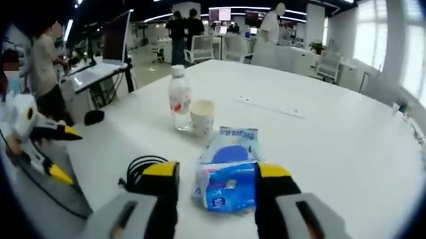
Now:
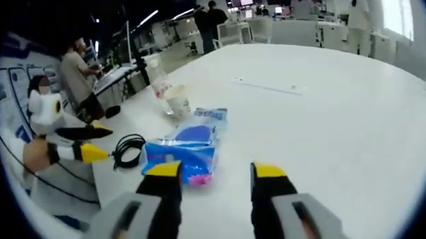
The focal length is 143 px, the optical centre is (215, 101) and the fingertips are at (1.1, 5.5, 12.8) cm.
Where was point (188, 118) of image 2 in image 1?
[212, 136]
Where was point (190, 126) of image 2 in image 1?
[224, 146]
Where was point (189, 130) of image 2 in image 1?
[225, 150]
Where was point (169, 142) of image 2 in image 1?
[214, 165]
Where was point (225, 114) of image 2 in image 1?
[256, 134]
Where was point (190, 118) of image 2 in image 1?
[215, 137]
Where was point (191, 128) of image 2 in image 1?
[226, 148]
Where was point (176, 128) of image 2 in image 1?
[207, 148]
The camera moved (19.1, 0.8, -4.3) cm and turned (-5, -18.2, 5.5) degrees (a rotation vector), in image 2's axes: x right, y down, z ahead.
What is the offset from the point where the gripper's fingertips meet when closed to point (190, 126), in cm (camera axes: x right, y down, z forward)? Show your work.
Same point in image 1: (224, 146)
Lens distortion: small
Corrected for the turn = (224, 146) rotated by (5, 18.2, -5.5) degrees = (275, 132)
Parallax in x = 275 - 190 = 85 px
Pixels from centre = 275 - 215 = 60 px
Depth = (focal length * move right - pixels from centre * move ahead) / parallax = (143 * 19.1 - 60 * (-4.3)) / 85 = (2731.3 - (-258)) / 85 = 2989.3 / 85 = 35.2 cm
Right of the camera: about -6.3 cm
Down from the camera: about 6.3 cm
Offset = (right, down, depth) - fingertips = (-6.3, 6.3, 35.2) - (1.1, 5.5, 12.8) = (-7.4, 0.8, 22.4) cm
Between the fingers? no
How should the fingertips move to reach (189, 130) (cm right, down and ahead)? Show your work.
Same point in image 1: (225, 150)
Lens distortion: small
Corrected for the turn = (225, 150) rotated by (5, 18.2, -5.5) degrees = (277, 136)
Parallax in x = 277 - 189 = 88 px
Pixels from centre = 277 - 215 = 62 px
Depth = (focal length * move right - pixels from centre * move ahead) / parallax = (143 * 19.1 - 62 * (-4.3)) / 88 = (2731.3 - (-266.6)) / 88 = 2997.9 / 88 = 34.1 cm
Right of the camera: about -6.3 cm
Down from the camera: about 7.2 cm
Offset = (right, down, depth) - fingertips = (-6.3, 7.2, 34.1) - (1.1, 5.5, 12.8) = (-7.4, 1.7, 21.3) cm
Between the fingers? no
